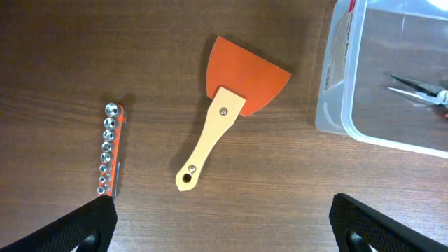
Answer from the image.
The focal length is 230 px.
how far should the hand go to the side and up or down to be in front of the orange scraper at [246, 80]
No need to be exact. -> Right 1 inch, then up 0 inches.
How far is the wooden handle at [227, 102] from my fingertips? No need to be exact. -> 7 inches.
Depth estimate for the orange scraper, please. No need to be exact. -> 11 inches.
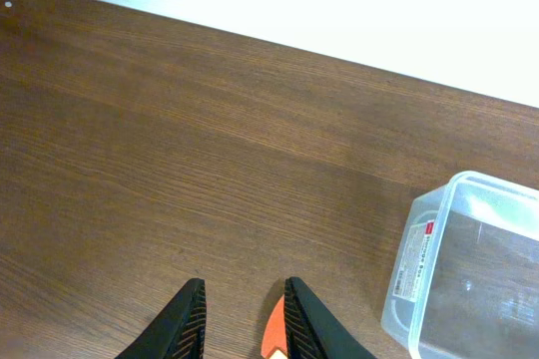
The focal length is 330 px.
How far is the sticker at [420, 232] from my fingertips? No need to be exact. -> 12 inches.
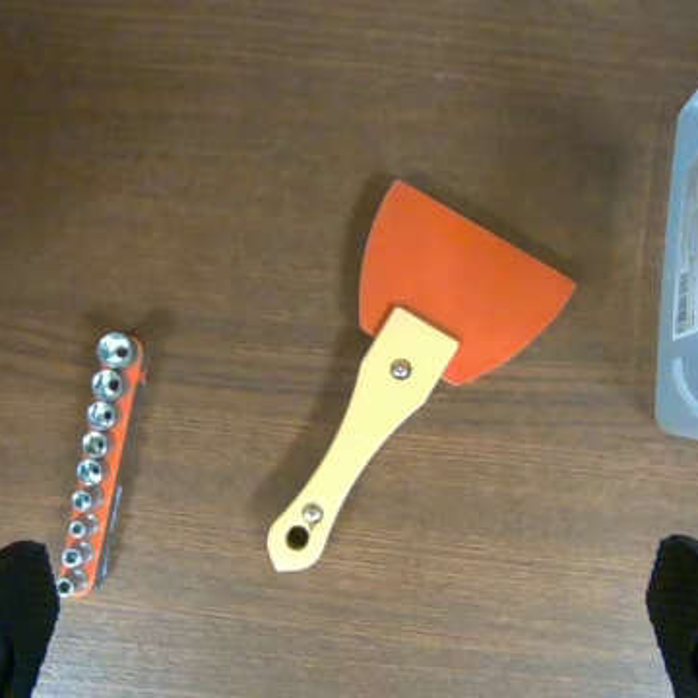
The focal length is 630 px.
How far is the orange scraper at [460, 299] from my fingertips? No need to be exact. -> 8 inches.
